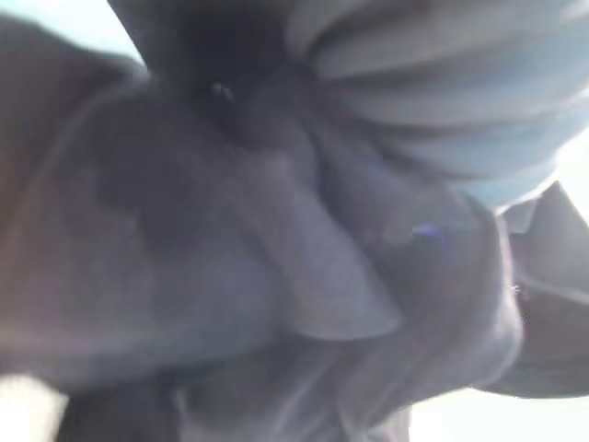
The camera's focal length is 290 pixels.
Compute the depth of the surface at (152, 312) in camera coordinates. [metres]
About 0.069 m.
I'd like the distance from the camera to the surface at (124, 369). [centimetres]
It's roughly 7.4 cm from the lens.
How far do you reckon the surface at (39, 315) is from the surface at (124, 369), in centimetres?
Around 2.4 cm, point to point.
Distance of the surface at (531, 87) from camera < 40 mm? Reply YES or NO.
NO.
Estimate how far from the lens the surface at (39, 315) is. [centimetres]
About 6.9 cm.
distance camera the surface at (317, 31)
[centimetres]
The depth is 6.2 cm.
